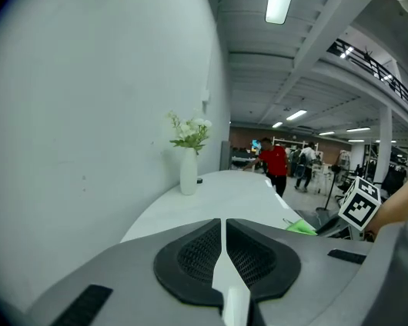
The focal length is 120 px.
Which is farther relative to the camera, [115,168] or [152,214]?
[152,214]

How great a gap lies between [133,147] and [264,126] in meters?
4.591

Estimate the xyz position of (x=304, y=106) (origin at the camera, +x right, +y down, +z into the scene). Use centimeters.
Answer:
(310.1, -183.2, 264.0)

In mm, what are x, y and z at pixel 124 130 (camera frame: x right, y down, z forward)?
(-231, -92, 304)

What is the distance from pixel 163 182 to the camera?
1.678ft

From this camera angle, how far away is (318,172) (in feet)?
10.176

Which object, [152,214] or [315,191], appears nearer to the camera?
[152,214]

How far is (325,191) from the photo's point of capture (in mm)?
2615

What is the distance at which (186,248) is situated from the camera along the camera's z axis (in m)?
0.065

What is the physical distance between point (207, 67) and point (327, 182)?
16.557 ft

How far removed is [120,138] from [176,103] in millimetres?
337

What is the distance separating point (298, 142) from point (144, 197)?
496.2 cm

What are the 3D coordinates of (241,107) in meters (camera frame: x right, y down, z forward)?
(1.302, -2.033, 3.810)

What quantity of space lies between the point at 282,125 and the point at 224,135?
10.388ft

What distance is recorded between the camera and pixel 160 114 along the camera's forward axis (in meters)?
0.441

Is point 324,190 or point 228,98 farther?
point 324,190

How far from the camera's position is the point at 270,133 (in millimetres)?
3921

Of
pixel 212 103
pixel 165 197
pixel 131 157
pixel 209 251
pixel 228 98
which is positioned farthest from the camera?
pixel 228 98

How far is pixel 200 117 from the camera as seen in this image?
0.828 meters

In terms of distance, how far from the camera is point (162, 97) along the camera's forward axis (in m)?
0.431

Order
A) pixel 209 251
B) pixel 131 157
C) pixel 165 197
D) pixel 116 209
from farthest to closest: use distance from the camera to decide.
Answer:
pixel 165 197, pixel 131 157, pixel 116 209, pixel 209 251

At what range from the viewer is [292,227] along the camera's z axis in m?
0.242

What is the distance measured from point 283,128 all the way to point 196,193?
463.5cm
